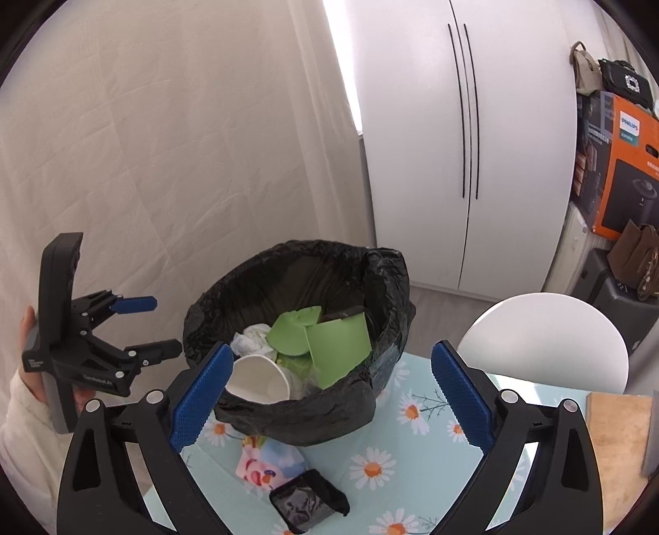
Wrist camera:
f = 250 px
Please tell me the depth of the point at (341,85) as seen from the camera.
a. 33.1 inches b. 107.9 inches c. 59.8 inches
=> a.
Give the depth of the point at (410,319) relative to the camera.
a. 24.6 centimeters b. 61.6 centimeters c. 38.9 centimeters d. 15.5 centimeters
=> a.
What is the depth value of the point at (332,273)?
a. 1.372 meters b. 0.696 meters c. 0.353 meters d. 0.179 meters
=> c.
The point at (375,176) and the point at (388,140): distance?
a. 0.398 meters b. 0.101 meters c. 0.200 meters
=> c.
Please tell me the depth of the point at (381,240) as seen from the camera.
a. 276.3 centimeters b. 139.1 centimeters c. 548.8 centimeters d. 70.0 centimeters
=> b.
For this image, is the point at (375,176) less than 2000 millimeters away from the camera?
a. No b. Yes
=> b.
